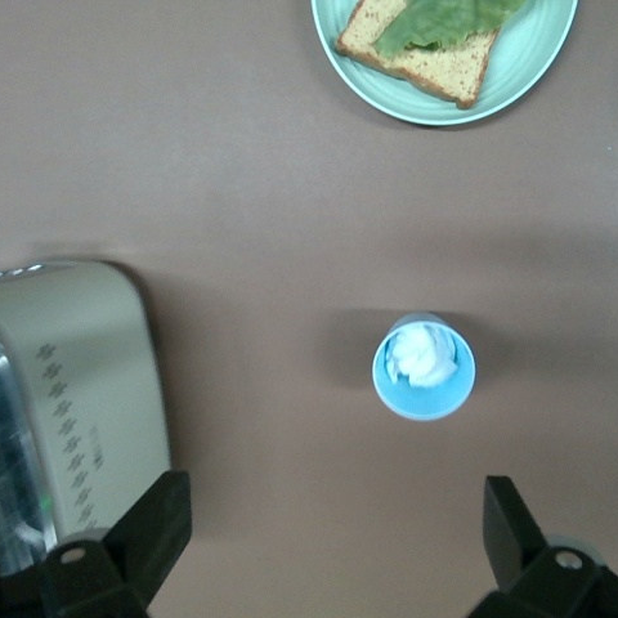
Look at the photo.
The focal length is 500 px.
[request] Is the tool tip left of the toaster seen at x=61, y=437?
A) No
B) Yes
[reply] A
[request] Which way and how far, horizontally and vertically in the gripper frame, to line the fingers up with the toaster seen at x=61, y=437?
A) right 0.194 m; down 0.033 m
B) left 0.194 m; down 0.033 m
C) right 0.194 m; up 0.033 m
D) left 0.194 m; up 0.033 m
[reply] B
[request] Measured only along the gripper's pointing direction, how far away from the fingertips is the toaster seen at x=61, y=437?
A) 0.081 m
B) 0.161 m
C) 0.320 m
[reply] B
